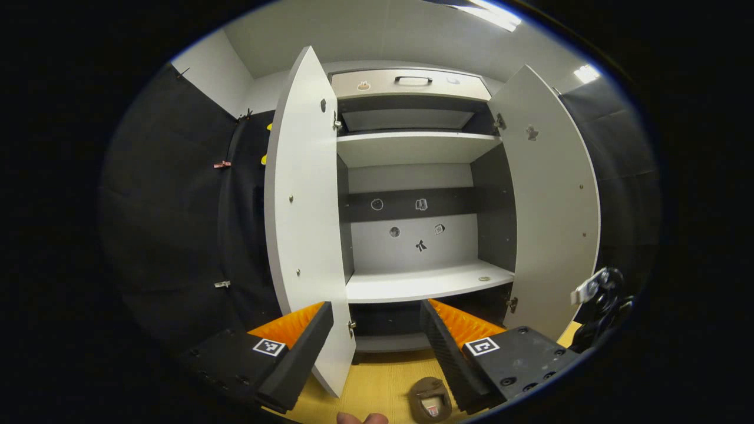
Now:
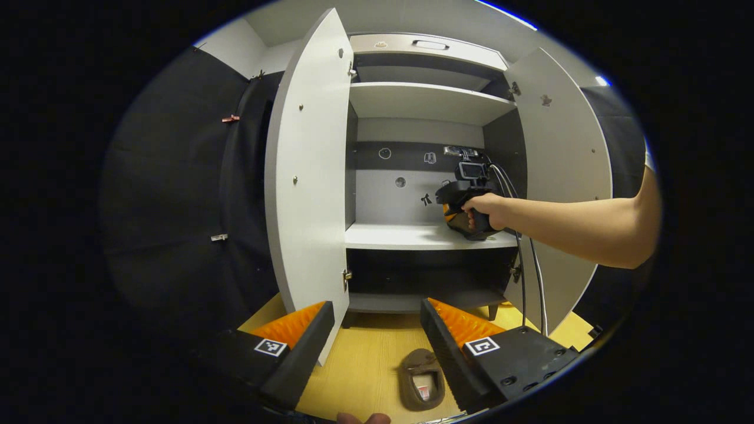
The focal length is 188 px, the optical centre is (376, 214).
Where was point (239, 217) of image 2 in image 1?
[240, 264]
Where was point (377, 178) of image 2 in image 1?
[372, 230]
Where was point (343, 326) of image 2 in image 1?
[353, 363]
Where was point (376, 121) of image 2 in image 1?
[365, 171]
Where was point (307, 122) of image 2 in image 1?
[299, 210]
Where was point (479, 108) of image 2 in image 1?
[465, 147]
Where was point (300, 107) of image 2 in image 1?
[290, 198]
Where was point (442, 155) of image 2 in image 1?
[432, 200]
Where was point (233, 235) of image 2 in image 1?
[236, 283]
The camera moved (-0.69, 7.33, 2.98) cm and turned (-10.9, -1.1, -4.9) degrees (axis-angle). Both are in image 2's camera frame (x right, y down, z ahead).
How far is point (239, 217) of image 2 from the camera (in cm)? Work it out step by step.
In image 1: (240, 264)
Lens distortion: too large to triangulate
Depth by eye ≈ 81.1 cm
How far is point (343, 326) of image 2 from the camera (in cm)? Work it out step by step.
In image 1: (353, 363)
Lens distortion: too large to triangulate
Depth by eye ≈ 48.1 cm
